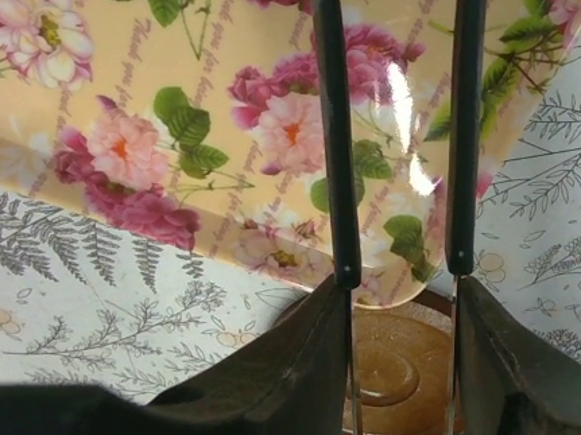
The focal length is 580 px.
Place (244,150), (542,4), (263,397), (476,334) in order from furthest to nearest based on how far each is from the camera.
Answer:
1. (244,150)
2. (542,4)
3. (476,334)
4. (263,397)

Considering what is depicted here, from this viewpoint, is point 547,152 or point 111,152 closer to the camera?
point 547,152

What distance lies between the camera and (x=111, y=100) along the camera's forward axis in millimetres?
222

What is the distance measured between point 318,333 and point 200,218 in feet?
0.487

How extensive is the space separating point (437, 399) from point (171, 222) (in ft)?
0.489

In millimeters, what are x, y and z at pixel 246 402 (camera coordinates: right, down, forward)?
(-5, 21, 70)

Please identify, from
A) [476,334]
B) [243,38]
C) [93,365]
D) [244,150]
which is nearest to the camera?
[476,334]

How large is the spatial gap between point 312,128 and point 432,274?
72 mm

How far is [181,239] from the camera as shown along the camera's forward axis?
0.777 ft

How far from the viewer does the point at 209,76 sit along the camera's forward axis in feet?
0.684

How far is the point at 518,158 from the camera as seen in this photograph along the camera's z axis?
0.684ft

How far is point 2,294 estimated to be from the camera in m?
0.293

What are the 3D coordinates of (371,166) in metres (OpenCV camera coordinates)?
(0.031, -0.019, 0.218)

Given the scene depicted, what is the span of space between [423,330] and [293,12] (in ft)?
0.472

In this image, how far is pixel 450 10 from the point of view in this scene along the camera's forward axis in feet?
0.593

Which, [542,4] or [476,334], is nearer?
[476,334]

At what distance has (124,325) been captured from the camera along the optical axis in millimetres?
292

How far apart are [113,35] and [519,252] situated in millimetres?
172

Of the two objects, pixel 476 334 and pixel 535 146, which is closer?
pixel 476 334

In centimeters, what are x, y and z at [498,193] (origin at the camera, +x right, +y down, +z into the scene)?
(8.1, -0.9, 21.8)

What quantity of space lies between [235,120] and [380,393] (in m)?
0.152

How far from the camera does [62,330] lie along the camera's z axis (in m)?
0.301

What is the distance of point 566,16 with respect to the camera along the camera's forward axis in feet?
0.545
